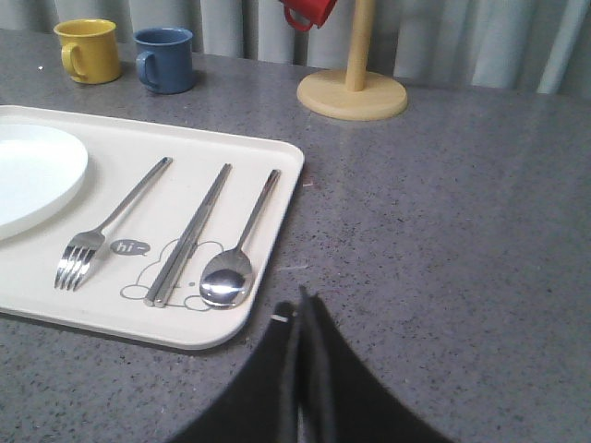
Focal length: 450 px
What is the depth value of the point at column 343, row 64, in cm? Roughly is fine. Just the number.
71
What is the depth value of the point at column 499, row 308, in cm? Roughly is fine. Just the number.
33
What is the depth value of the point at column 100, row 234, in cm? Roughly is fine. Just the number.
35
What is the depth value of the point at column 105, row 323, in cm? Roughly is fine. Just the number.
30
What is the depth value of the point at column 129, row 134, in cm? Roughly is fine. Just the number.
51
